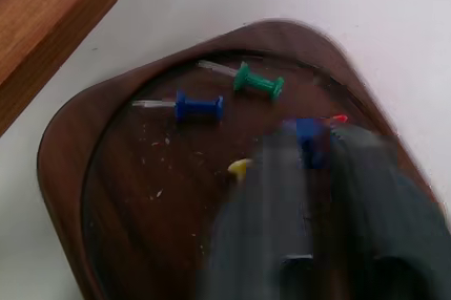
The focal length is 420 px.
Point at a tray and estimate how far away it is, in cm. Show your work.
Location: (148, 202)
Endpoints: (72, 268), (358, 77)
Apparent size = sqrt((358 - 72)^2 + (268 - 77)^2) = 344 px
Real size ≈ 9.8 cm
Depth = focal length * real size / apparent size = 420 * 9.8 / 344 = 12.0 cm
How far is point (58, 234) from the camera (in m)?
0.10
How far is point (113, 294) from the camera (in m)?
0.10
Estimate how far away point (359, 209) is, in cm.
6.6
